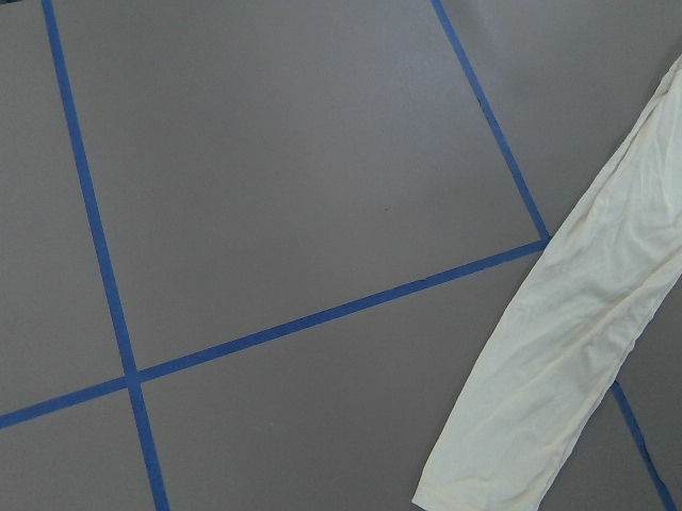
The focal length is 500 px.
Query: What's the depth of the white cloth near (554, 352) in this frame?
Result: About 45.2 cm
